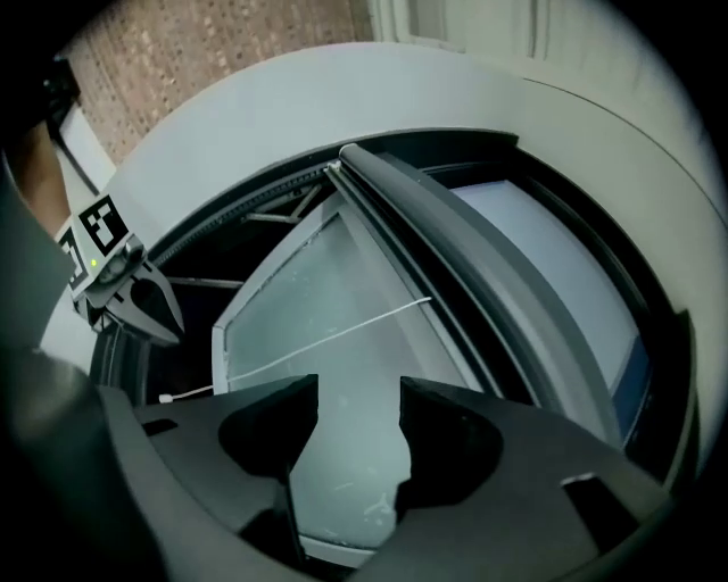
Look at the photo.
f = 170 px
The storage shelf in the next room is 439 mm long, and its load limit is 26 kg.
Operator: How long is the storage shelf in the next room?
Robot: The storage shelf in the next room is 439 mm long.
Operator: The slanted bar located at (456, 250) — depth?
Robot: 5.7 in
Operator: the depth at the spot at (248, 341)?
Robot: 19.6 in
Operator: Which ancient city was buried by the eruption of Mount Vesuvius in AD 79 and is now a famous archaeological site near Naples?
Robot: Pompeii was buried by the eruption of Mount Vesuvius in AD 79.
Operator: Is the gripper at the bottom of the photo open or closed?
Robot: It is open.
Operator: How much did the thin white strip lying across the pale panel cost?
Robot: The photo can't show what the thin white strip cost, so I can't tell.
Operator: The spot at (237, 310) — depth?
Robot: 23.4 in
Operator: The spot at (509, 339) from the slanted bar located at (456, 250), distance?
Robot: 3.4 in
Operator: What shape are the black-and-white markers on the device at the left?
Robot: Square
